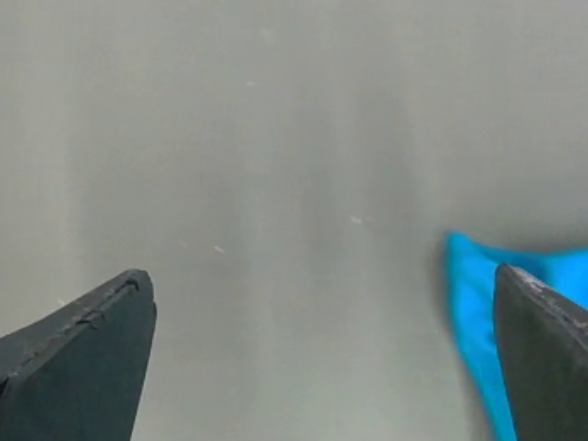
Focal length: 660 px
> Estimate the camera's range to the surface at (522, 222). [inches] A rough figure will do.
Approximately 11 in.
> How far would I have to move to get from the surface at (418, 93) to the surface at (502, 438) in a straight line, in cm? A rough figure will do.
Approximately 15 cm.
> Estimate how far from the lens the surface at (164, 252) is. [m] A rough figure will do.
Approximately 0.27 m.
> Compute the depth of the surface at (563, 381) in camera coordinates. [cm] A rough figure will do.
Approximately 10 cm.
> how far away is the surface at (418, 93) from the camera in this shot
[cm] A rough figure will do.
Approximately 29 cm.
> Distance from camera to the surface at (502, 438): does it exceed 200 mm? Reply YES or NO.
YES.
